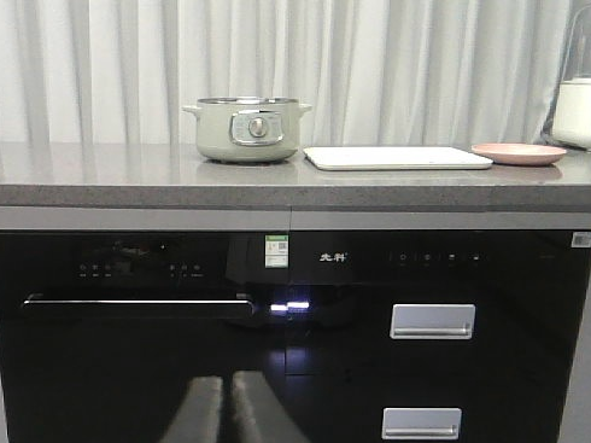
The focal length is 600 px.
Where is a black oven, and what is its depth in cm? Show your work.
Position in the image: (414, 349)
Edge pixels: (1, 364), (569, 364)
Size in the image = 569 - 1 = 568 px
Real size ≈ 116.9 cm
Depth = focal length × real size / size in the image = 600 × 116.9 / 568 = 123.5 cm
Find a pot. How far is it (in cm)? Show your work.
Position in the image: (245, 129)
Edge pixels: (197, 130), (298, 130)
Size in the image = 298 - 197 = 101 px
Real size ≈ 22.9 cm
Depth = focal length × real size / size in the image = 600 × 22.9 / 101 = 136.0 cm
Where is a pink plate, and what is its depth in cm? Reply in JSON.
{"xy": [508, 153], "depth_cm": 131.4}
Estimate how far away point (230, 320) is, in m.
1.21
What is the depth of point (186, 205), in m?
1.13
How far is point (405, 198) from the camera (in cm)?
112.1
